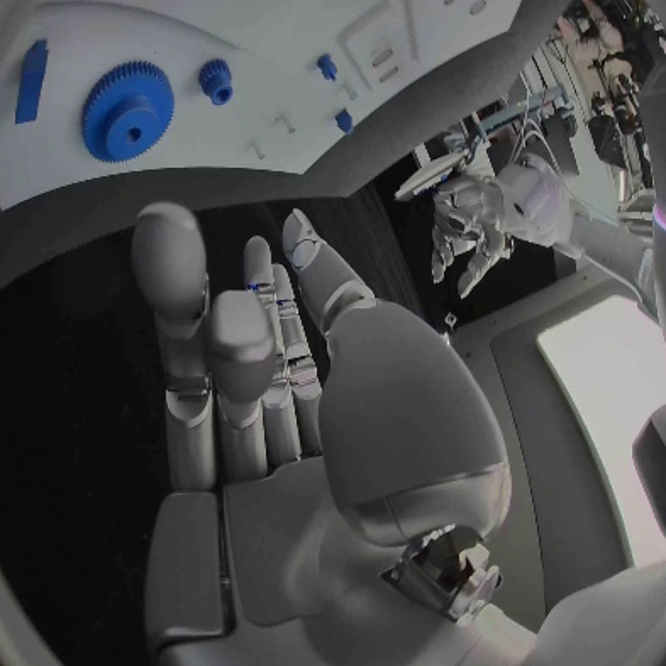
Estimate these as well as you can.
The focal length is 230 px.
distance from camera to the point at column 539, row 419: 129.0 cm
distance camera to the point at column 209, row 100: 12.3 cm
distance from camera to the point at column 502, row 366: 193.4 cm
camera proximity the point at column 407, row 70 vs the point at column 438, row 297: the point at column 407, row 70
